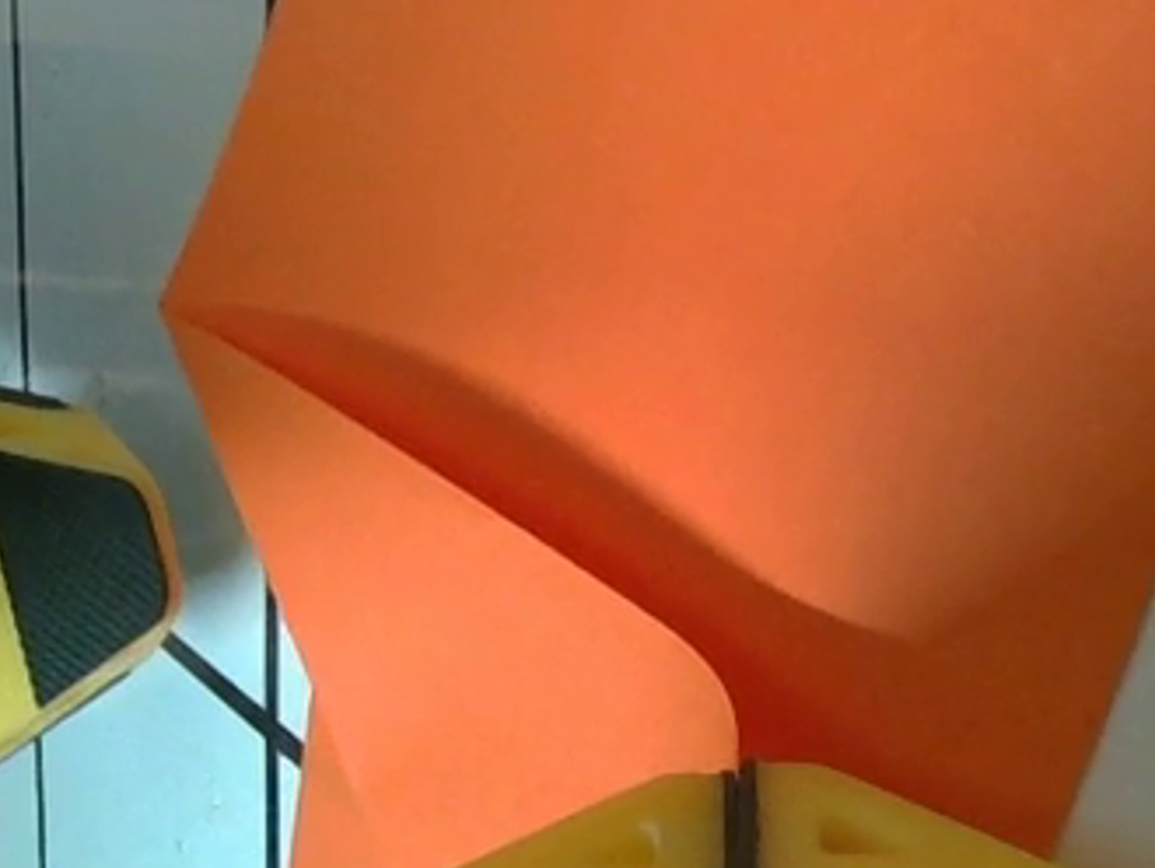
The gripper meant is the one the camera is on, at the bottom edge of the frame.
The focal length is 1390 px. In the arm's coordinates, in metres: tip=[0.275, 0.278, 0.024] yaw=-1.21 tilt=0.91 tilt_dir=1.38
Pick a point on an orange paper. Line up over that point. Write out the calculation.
Orange paper: at (733, 246)
Where the gripper would land: (865, 804)
Error right in the picture ≈ -0.010 m
Error up in the picture ≈ 0.041 m
Picture right, in the arm's axes = (cos(yaw), sin(yaw)) = (cos(-1.21), sin(-1.21)) = (0.353, -0.936)
Picture up, in the arm's axes = (-sin(yaw), cos(yaw)) = (0.936, 0.353)
Move = error right × picture right + error up × picture up = -0.010 × (0.353, -0.936) + 0.041 × (0.936, 0.353) = (0.035, 0.024) m
New position = tip + move = (0.275, 0.278) + (0.035, 0.024) = (0.310, 0.302) m
Distance to move = √(0.035² + 0.024²) = 0.042 m
Lined up to begin with (within 0.02 m)? 0.042 ≥ 0.02, so no
